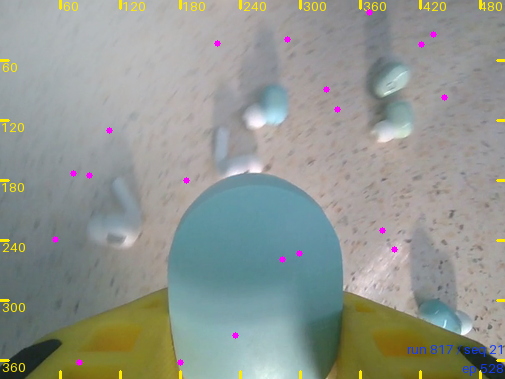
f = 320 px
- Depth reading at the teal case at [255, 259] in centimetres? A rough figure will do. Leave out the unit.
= 7
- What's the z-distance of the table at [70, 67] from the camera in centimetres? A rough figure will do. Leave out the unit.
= 17
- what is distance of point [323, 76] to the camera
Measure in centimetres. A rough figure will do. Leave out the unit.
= 19
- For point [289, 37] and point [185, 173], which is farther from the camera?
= point [289, 37]
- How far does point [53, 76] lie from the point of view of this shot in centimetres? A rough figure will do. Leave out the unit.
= 16
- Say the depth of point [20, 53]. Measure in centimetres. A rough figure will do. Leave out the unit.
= 16
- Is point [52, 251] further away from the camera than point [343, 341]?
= Yep
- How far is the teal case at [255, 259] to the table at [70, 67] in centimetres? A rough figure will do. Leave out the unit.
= 16
